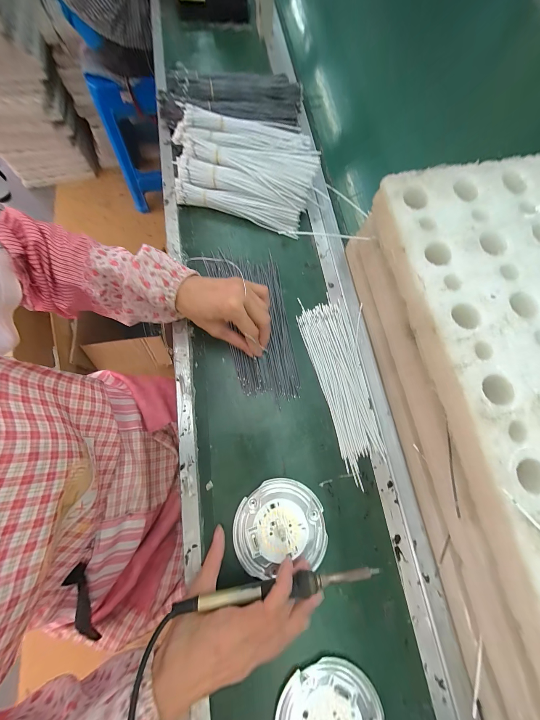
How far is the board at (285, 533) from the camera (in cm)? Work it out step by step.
Endpoints: (273, 479), (273, 577)
True size ≈ 11.5 cm
Size in pixels = 577 - 479 = 98 px
Focal length ≈ 250 px
Depth = focal length · true size / size in pixels = 250 · 11.5 / 98 = 29.3 cm
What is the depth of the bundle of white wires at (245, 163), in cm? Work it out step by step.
Endpoints: (172, 141), (313, 183)
True size ≈ 23.6 cm
Size in pixels = √((313 - 172)² + (183 - 141)²) = 147 px
Depth = focal length · true size / size in pixels = 250 · 23.6 / 147 = 40.1 cm
